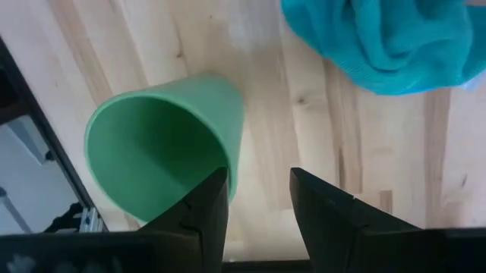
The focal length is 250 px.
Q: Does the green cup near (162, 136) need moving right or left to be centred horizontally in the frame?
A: Right
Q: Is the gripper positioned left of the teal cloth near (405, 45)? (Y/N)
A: Y
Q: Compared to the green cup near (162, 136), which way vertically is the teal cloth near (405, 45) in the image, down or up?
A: Up
